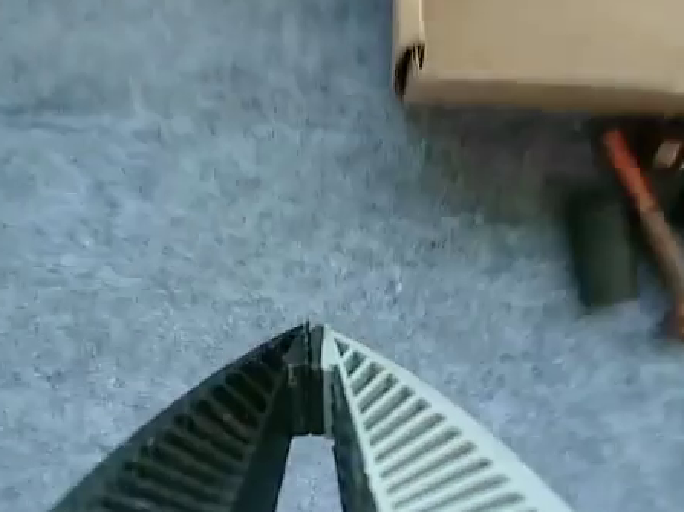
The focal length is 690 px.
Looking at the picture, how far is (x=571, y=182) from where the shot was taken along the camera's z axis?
0.224 meters

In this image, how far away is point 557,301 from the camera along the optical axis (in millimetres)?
225

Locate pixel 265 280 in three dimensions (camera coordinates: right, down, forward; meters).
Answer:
(-0.025, 0.008, 0.229)

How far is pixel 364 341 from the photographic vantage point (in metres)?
0.229

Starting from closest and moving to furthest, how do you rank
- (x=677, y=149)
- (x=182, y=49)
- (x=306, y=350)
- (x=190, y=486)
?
1. (x=190, y=486)
2. (x=306, y=350)
3. (x=677, y=149)
4. (x=182, y=49)

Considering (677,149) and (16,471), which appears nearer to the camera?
(677,149)

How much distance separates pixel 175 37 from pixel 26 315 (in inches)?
4.17

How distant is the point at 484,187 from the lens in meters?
0.225

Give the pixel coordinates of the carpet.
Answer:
(86, 104)

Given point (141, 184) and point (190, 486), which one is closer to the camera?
point (190, 486)

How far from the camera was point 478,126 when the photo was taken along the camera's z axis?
0.225 m

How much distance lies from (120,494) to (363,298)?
0.147 m

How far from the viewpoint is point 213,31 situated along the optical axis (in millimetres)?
228

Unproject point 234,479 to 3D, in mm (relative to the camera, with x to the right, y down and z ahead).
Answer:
(-14, 29, 89)

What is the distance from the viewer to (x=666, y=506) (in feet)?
0.744

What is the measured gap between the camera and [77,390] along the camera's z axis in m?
0.235

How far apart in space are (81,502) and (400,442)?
0.039m

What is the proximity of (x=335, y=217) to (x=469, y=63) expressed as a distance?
0.215 ft
